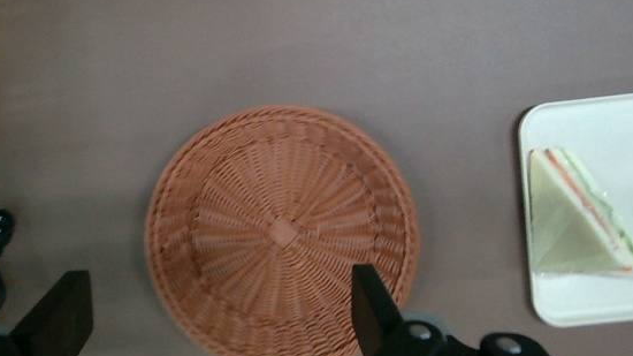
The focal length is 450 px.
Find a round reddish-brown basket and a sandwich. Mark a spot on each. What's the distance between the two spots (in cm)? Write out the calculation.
Round reddish-brown basket: at (280, 197), depth: about 51.9 cm
Sandwich: at (579, 234), depth: about 47.1 cm
Offset in the image plane: about 32.0 cm
Depth offset = 51.9 - 47.1 = 4.8 cm
Straight-line distance = sqrt(offset in the image plane^2 + depth offset^2) = sqrt(32.0^2 + 4.8^2) = 32.4 cm
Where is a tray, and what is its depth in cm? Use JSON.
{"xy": [605, 130], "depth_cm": 52.1}
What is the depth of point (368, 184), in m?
0.512
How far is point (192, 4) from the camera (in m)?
0.524
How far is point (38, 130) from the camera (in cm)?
53.6
